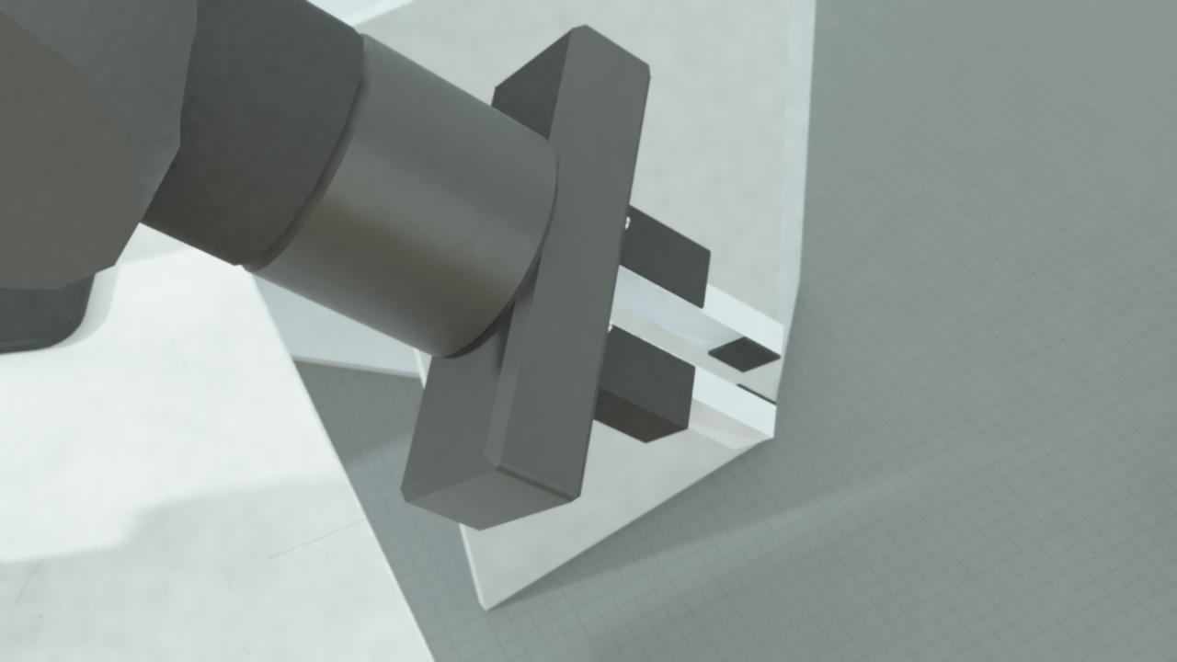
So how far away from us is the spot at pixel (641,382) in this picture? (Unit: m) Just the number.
0.4
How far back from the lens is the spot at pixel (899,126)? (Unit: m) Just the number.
2.1
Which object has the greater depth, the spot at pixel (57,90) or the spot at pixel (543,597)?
spot at pixel (543,597)
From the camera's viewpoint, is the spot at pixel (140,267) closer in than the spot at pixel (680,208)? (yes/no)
yes
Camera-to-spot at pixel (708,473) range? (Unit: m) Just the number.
1.7
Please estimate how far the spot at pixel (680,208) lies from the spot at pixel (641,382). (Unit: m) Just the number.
1.0
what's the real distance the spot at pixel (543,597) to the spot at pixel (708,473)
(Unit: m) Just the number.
0.3
